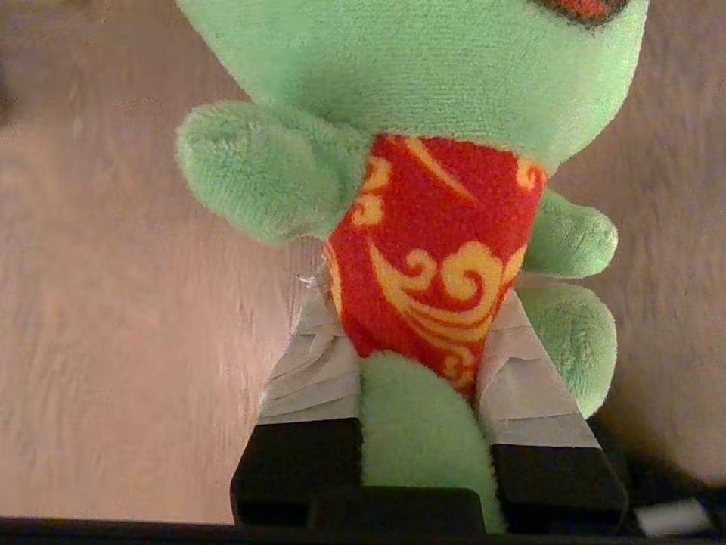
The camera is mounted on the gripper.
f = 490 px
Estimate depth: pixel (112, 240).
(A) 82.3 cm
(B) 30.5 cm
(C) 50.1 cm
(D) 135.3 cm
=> C
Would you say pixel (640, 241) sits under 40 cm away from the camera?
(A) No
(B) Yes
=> A
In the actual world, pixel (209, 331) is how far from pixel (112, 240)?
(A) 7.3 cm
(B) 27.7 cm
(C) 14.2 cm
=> C
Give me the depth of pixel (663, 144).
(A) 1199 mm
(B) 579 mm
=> B
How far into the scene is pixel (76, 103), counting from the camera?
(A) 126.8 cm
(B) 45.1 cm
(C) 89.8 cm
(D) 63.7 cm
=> B
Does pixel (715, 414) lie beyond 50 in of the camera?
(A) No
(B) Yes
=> A
